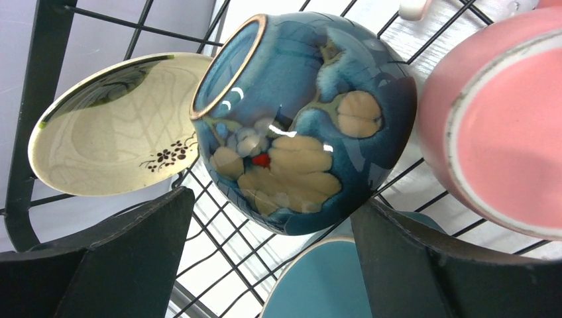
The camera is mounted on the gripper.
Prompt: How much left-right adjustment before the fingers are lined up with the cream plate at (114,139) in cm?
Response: 11.9 centimetres to the left

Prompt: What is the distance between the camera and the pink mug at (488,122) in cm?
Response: About 7.9 centimetres

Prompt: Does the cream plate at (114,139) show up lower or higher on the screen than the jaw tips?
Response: Higher

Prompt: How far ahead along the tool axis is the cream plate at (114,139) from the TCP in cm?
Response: About 6.5 centimetres

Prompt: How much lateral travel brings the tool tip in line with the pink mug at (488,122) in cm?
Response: 6.4 centimetres to the right

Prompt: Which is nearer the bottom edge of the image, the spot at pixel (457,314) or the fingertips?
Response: The spot at pixel (457,314)

